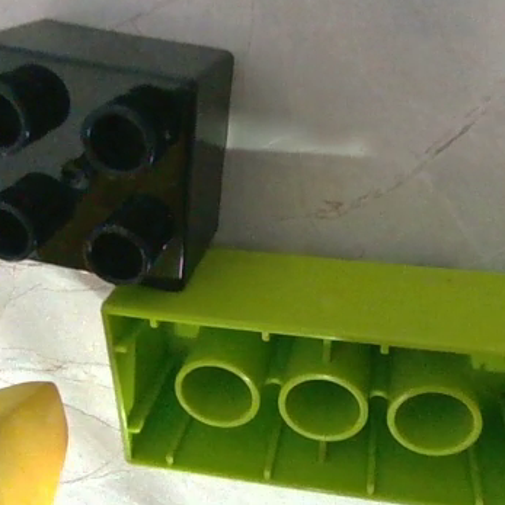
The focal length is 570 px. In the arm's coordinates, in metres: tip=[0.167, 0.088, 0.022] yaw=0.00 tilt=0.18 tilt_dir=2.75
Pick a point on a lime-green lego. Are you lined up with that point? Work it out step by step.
Lime-green lego: at (361, 379)
Spot straight below the gripper: (294, 411)
Error right in the picture ≈ 0.011 m
Error up in the picture ≈ 0.011 m
Picture right, in the arm's axes = (cos(yaw), sin(yaw)) = (cos(0.00), sin(0.00)) = (1.000, 0.000)
Picture up, in the arm's axes = (-sin(yaw), cos(yaw)) = (0.000, 1.000)
Move = error right * picture right + error up * picture up = 0.011 * (1.000, 0.000) + 0.011 * (0.000, 1.000) = (0.011, 0.011) m
New position = tip + move = (0.167, 0.088) + (0.011, 0.011) = (0.178, 0.099) m
Length of the move = sqrt(0.011^2 + 0.011^2) = 0.016 m
Lined up (within 0.02 m)? 0.016 < 0.02, so yes
